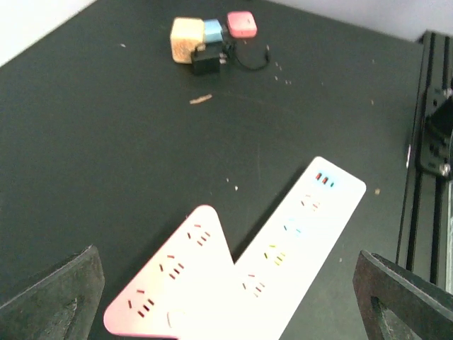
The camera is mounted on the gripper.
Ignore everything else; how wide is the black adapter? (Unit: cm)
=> 5.1 cm
